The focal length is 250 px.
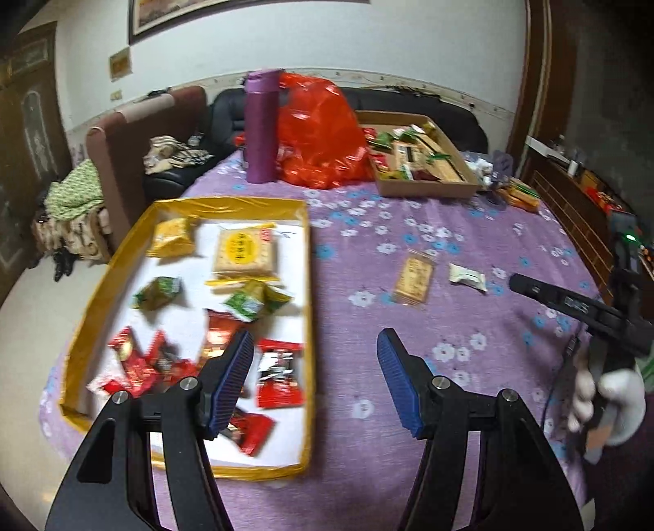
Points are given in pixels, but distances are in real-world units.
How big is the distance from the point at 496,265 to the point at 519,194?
0.300m

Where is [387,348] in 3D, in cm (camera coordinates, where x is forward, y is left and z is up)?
(10.3, -3.1, -3.5)

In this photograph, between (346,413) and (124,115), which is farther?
(124,115)

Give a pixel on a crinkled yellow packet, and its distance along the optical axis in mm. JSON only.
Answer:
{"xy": [172, 237], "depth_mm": 281}

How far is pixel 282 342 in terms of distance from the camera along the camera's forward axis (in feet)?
0.716

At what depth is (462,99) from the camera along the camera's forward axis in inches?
49.53

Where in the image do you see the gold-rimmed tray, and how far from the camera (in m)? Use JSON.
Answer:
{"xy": [307, 262], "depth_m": 0.262}

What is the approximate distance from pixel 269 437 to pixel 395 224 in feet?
1.093

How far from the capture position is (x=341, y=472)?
0.147 meters

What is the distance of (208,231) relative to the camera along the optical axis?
1.104ft

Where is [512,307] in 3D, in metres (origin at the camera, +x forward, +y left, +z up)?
(0.265, -0.271, -0.054)

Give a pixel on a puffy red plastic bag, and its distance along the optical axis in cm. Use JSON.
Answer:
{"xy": [323, 139], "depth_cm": 41.6}

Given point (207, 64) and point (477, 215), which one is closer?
point (477, 215)

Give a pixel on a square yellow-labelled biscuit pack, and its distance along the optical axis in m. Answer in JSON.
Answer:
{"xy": [244, 251], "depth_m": 0.286}

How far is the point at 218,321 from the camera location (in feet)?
0.681

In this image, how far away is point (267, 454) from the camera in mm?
155

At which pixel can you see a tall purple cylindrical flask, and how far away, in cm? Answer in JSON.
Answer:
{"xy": [262, 127], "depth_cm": 39.2}

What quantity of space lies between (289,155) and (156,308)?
1.193ft

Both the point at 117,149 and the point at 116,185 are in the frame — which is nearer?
the point at 117,149

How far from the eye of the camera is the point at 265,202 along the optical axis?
1.114ft

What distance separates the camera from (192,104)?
4.336ft
